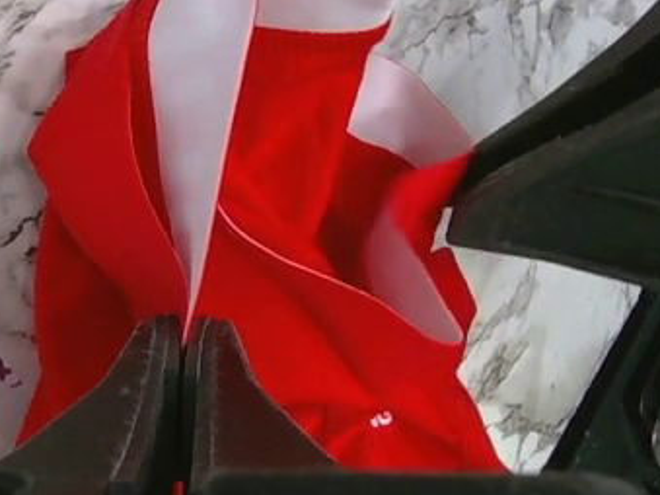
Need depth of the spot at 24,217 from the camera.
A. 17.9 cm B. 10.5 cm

A. 17.9 cm

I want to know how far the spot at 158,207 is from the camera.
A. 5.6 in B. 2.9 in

A. 5.6 in

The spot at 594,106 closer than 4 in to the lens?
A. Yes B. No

B. No

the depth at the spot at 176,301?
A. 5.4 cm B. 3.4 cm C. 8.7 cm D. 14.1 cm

D. 14.1 cm

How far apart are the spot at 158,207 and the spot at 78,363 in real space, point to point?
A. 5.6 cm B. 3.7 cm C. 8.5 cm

A. 5.6 cm

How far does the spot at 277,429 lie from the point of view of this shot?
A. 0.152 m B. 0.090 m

B. 0.090 m

